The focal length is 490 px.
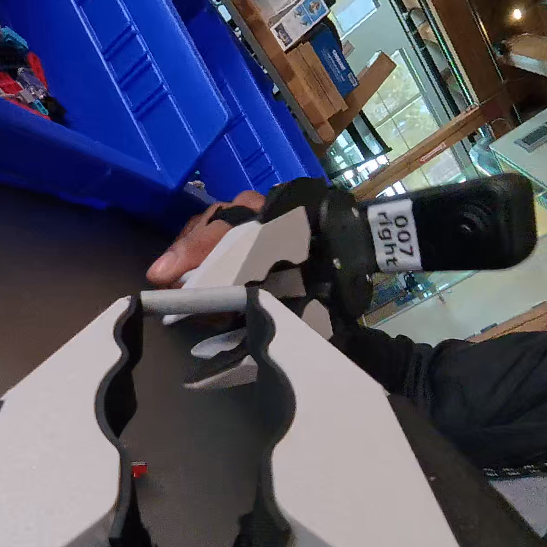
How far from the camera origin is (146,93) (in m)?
0.316

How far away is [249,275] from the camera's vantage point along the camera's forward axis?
20.6cm

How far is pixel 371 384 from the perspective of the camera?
0.099 meters

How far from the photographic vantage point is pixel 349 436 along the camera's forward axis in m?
0.084

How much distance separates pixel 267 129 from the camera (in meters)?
0.531
